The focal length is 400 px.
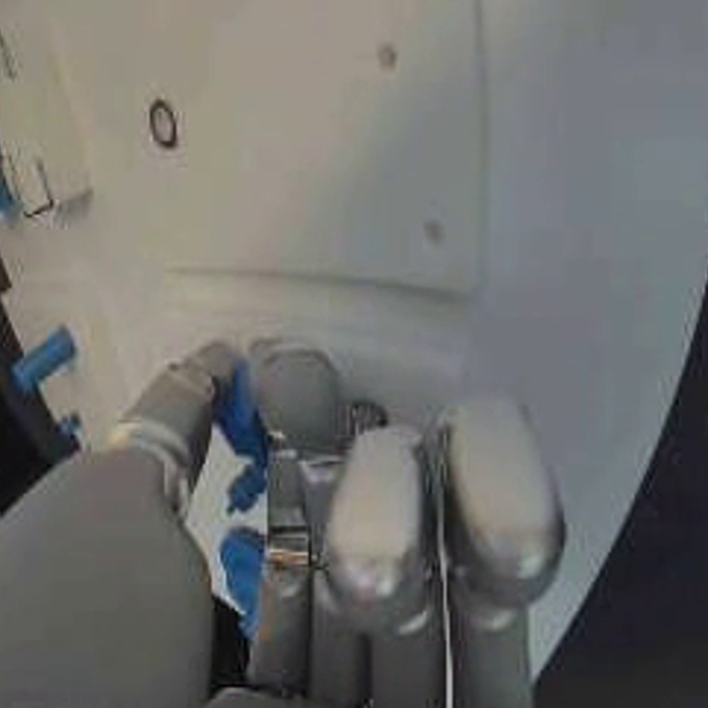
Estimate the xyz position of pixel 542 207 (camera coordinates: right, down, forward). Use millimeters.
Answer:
(41, -26, 82)

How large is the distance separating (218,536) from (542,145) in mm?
221

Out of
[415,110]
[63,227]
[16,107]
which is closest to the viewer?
[415,110]

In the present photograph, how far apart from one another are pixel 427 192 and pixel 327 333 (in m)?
0.047

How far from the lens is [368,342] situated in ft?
0.378

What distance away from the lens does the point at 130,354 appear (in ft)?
0.590

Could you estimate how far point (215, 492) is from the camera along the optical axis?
19.7 cm

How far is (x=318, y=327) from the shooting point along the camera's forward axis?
0.121 meters

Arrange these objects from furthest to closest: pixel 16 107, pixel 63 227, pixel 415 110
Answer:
pixel 63 227, pixel 16 107, pixel 415 110

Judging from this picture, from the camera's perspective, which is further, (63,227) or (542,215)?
(63,227)

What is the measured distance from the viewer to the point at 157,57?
0.331ft

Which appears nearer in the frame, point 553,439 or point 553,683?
point 553,439

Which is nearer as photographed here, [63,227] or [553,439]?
[553,439]

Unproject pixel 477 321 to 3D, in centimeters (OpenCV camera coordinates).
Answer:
(3.1, -0.7, 9.9)

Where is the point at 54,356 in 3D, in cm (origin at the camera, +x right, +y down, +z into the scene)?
(-16.7, -0.6, 18.3)

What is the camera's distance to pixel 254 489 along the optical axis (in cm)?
16.5

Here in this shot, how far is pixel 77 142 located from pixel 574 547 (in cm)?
21.8

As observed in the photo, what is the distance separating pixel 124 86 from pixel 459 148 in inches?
4.16

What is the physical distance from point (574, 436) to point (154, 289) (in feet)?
0.503

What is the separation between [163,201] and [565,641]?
191mm

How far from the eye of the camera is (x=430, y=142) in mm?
84

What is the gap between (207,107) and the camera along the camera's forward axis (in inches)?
4.01

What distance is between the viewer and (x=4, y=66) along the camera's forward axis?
10.9 cm
